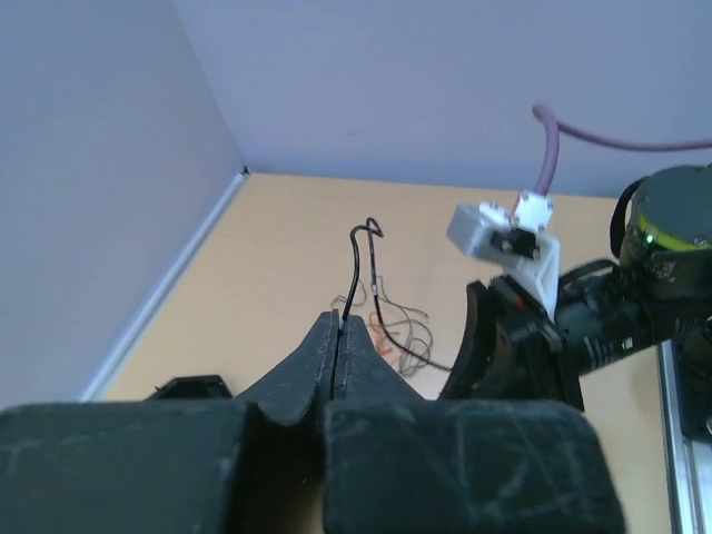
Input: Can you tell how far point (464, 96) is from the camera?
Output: Approx. 662 millimetres.
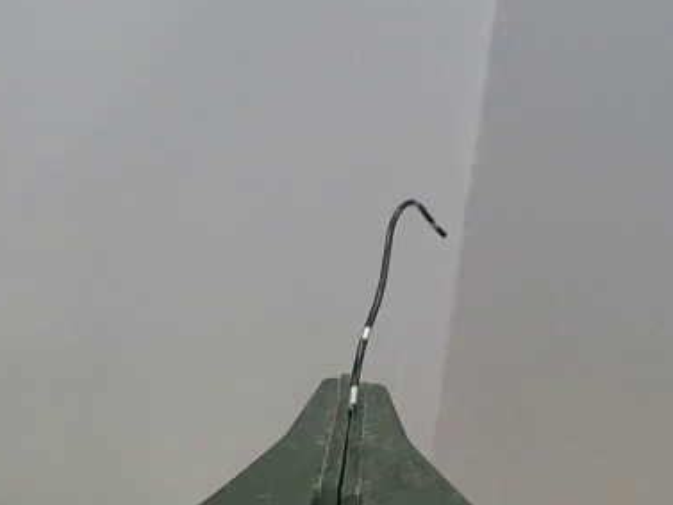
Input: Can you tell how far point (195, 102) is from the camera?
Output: Approx. 452 millimetres.
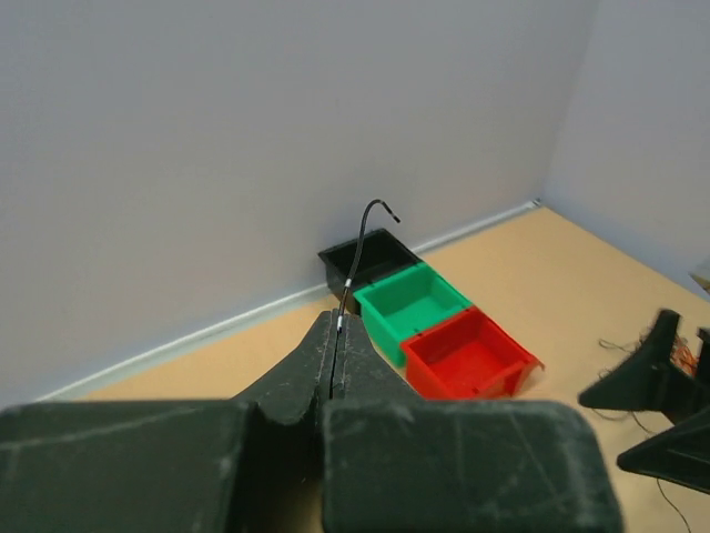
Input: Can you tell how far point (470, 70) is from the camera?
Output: Approx. 708 millimetres.
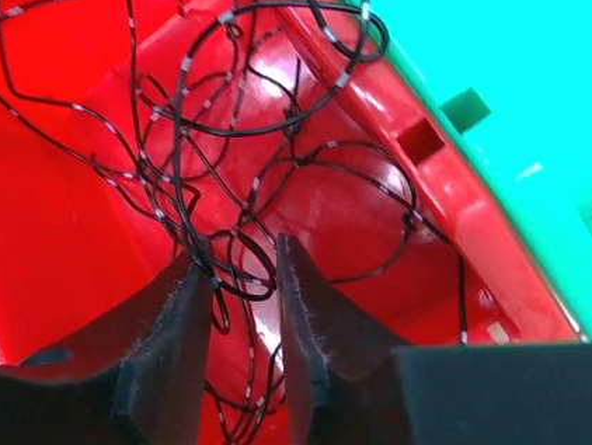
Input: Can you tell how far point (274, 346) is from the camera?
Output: Approx. 192 millimetres.
